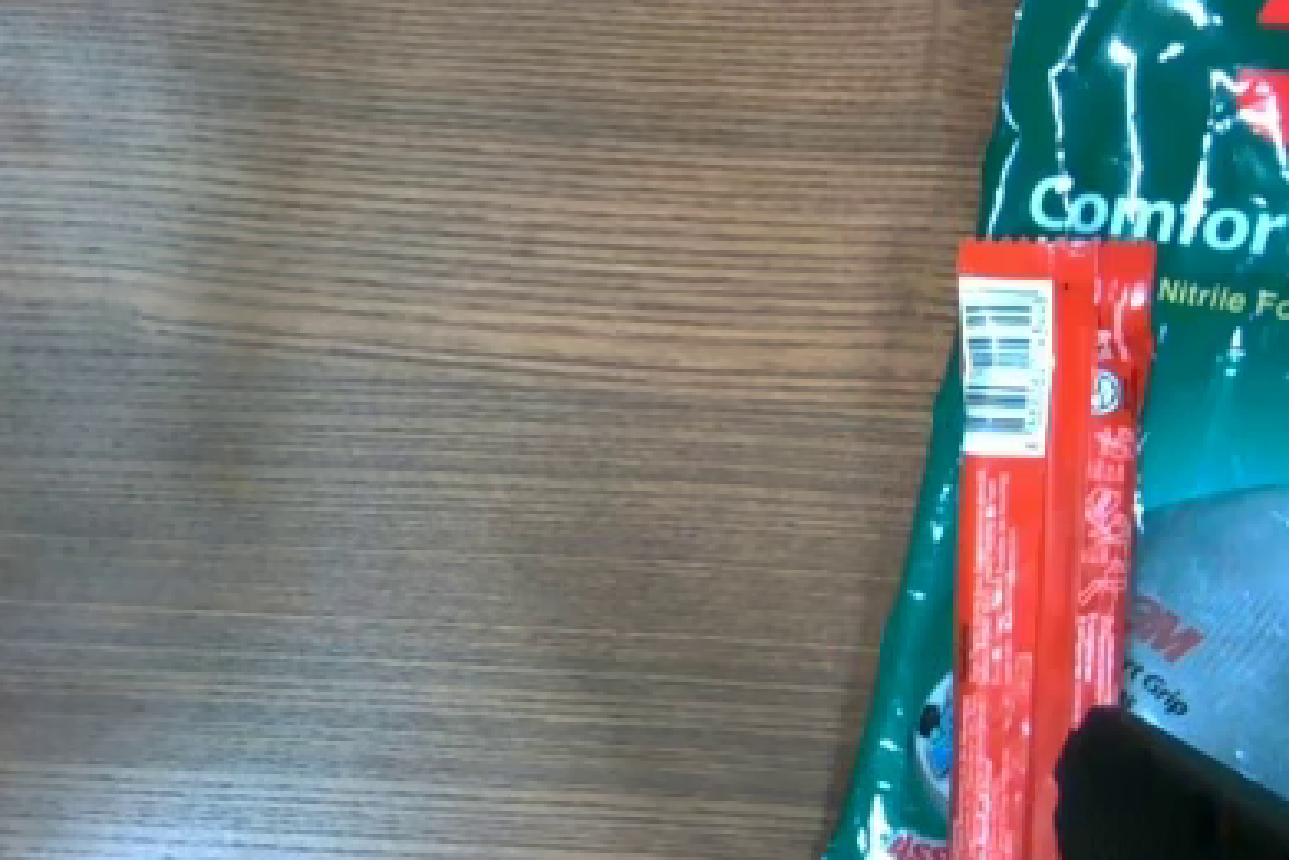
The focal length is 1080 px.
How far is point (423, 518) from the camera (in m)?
0.223
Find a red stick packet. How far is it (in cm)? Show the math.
Location: (1056, 341)
Edges: (957, 610), (1125, 616)
Size in the image = sqrt((1125 - 957)^2 + (616 - 610)^2) = 168 px
Real size ≈ 2.8 cm
Distance from the camera = focal length * real size / size in the image = 1080 * 2.8 / 168 = 18.0 cm
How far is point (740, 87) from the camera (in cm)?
21.2
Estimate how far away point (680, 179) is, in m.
0.214
